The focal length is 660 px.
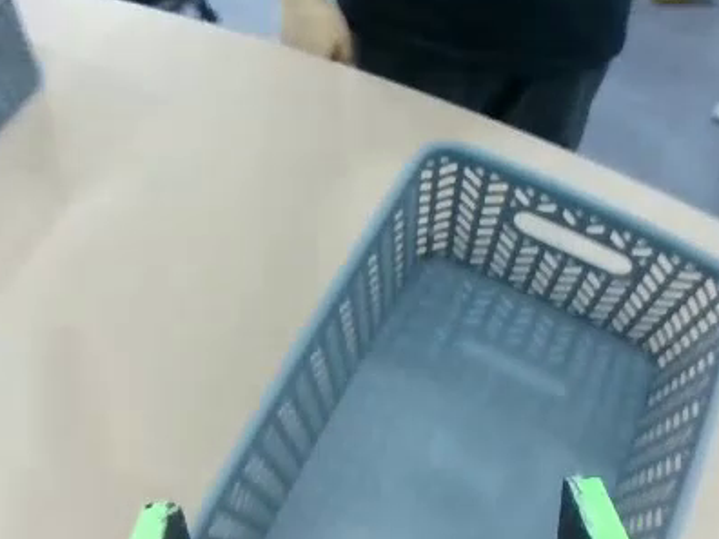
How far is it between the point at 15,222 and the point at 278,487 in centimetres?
34.7

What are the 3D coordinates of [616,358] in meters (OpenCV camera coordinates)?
(0.191, 0.064, 0.463)

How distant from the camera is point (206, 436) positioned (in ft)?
1.47

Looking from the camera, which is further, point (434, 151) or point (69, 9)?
point (69, 9)

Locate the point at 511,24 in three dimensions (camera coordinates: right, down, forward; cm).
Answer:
(15.3, -25.9, 64.7)

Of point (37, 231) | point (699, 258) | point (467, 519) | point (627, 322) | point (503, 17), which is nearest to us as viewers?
point (699, 258)

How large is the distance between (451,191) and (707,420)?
0.22 m

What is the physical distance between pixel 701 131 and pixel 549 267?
63.45 inches

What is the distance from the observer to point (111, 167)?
1.848ft

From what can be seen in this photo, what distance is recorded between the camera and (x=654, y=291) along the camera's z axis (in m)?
0.41

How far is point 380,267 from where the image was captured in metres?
0.41

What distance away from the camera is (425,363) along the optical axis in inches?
18.33

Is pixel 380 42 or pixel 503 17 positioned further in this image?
pixel 380 42

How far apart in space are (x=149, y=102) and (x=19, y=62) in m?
0.15

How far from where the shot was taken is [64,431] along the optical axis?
17.68 inches

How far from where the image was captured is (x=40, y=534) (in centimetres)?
41.2

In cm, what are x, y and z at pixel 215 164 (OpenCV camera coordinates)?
(-12.5, -9.2, 56.1)

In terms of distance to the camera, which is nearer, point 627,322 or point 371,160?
point 627,322

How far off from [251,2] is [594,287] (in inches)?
73.47

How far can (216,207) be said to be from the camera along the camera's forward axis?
0.54m

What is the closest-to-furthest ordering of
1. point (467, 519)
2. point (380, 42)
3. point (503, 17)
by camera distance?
point (467, 519), point (503, 17), point (380, 42)

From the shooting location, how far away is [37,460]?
17.27 inches

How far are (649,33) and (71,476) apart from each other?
6.989 feet
